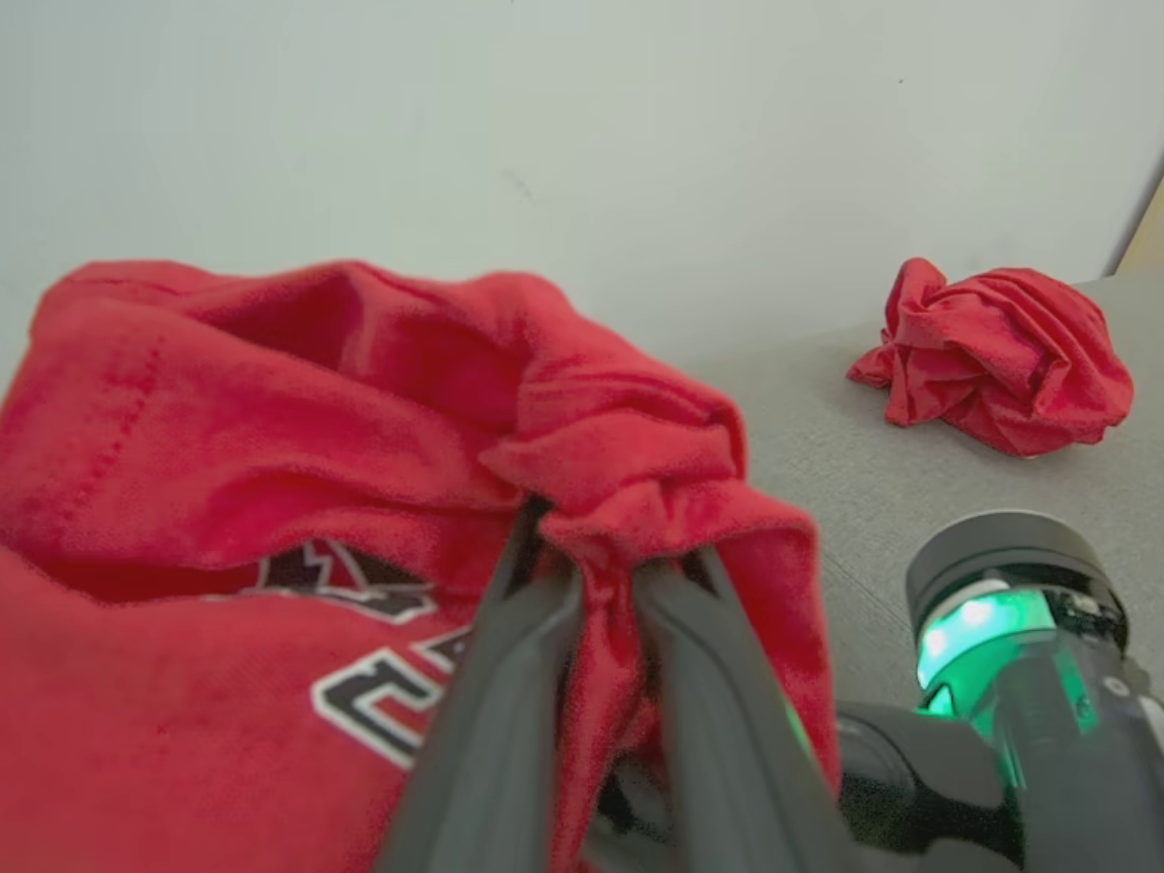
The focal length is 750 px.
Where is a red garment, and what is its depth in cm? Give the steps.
Location: (995, 362)
Opposite edges: (977, 437), (1020, 270)
Size in the image = √((1020 − 977)² + (437 − 270)²) = 172 px
True size ≈ 12.7 cm
Distance from the camera = focal length × true size / size in the image = 750 × 12.7 / 172 = 55.4 cm
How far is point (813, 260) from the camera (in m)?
1.042
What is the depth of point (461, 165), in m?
0.705
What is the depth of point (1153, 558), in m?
0.481
